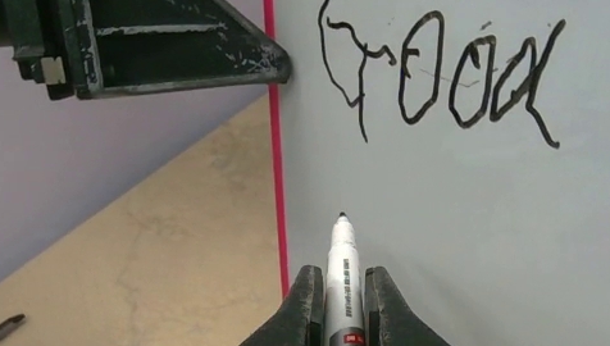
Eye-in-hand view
[request] What depth would a depth sensor at the camera report for the spot at pixel 572,329? A rough figure will do.
[reply] Measured from the camera, the spot at pixel 572,329 is 183 mm away.
[request] What depth would a depth sensor at the camera report for the spot at pixel 526,99? A rough figure will do.
[reply] Measured from the camera, the spot at pixel 526,99 is 174 mm away.
[request] What depth would a depth sensor at the camera report for the spot at pixel 3,237? A rough figure will do.
[reply] Measured from the camera, the spot at pixel 3,237 is 564 mm away.
